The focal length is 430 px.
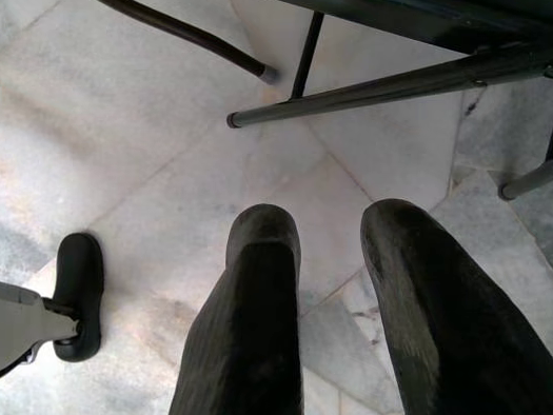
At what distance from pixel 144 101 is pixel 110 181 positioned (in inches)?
5.45

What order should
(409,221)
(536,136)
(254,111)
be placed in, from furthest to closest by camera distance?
(536,136), (254,111), (409,221)

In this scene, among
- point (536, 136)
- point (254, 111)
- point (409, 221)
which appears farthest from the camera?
point (536, 136)

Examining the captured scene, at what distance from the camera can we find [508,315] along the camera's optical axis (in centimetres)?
6.3

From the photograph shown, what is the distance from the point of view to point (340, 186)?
657mm

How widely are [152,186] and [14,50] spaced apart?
0.323 meters

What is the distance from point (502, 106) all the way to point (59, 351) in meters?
0.767

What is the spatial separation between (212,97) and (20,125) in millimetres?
315

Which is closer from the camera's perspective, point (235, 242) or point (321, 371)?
point (235, 242)

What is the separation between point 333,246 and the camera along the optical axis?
657 mm

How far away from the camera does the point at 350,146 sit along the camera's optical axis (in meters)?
0.656

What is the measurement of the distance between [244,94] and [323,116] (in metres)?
0.128

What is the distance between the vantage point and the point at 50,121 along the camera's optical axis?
676 millimetres

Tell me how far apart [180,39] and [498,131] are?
1.694ft

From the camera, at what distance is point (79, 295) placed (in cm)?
63.1

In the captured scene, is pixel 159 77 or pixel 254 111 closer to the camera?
pixel 254 111

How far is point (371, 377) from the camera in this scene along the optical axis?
0.654 meters

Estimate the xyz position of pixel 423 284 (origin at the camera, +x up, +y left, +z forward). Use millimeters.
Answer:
(-12, -23, 68)

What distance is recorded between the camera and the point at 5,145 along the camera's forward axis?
68.0 centimetres

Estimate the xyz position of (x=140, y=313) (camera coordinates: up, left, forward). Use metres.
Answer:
(-0.165, 0.213, 0.664)

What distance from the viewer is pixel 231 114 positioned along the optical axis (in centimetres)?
66.1

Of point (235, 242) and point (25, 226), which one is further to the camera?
point (25, 226)

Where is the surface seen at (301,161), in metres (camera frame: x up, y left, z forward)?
(0.071, -0.039, 0.659)
